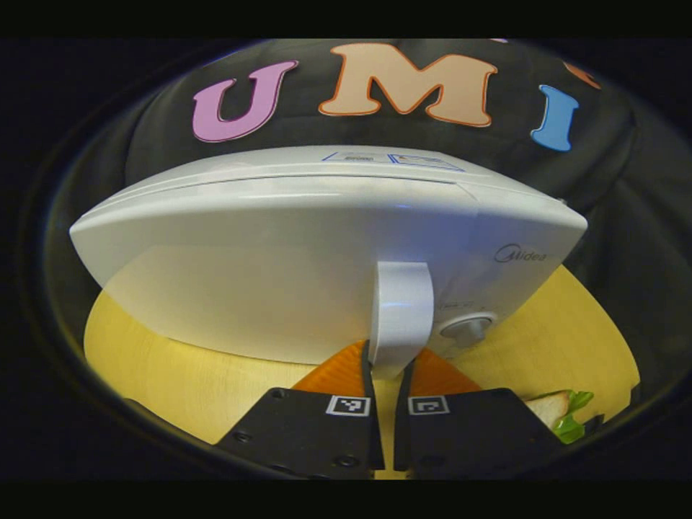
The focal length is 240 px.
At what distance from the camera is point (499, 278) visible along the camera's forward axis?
0.334 ft

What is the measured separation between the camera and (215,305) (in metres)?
0.139

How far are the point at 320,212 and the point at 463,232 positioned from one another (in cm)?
5.6

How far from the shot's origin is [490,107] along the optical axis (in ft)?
1.016

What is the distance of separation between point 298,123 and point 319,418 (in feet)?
1.668

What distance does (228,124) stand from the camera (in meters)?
0.386

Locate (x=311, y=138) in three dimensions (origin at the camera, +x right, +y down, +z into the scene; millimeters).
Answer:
(-82, -281, 415)

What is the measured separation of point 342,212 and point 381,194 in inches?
0.62

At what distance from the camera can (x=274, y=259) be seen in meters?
0.099

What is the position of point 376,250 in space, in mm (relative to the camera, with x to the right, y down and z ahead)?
(12, -4, 92)

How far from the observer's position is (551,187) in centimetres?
39.1

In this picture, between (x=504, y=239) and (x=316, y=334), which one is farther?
(x=316, y=334)

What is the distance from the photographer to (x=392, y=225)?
83 mm

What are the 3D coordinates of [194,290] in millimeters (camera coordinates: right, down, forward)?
(-102, 22, 128)

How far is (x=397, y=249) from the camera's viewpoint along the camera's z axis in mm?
91

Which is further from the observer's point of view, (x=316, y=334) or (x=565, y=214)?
(x=316, y=334)

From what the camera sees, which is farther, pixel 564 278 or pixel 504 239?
pixel 564 278

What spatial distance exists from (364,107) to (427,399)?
494 millimetres

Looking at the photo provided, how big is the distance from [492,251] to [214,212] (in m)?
0.122

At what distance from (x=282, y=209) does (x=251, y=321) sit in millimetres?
106

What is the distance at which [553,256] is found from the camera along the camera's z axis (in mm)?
87

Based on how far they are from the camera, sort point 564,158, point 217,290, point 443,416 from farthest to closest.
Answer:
point 564,158, point 217,290, point 443,416

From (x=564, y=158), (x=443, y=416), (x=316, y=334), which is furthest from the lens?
(x=564, y=158)
